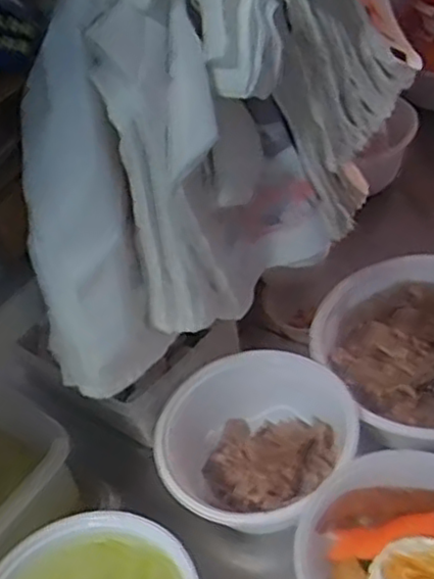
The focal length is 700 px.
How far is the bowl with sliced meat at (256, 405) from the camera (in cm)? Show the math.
Edge pixels: (152, 438), (359, 438)
Physical size ≈ 19.6 cm
Size in pixels = 359 - 152 = 207 px
Depth = focal length * physical size / size in pixels = 700 * 19.6 / 207 = 66.3 cm
